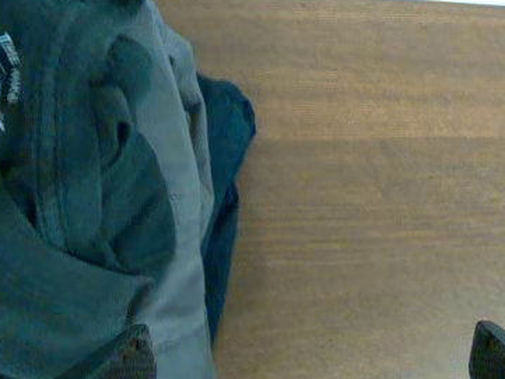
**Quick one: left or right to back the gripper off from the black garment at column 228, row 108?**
right

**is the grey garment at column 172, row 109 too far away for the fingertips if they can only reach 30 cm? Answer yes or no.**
no

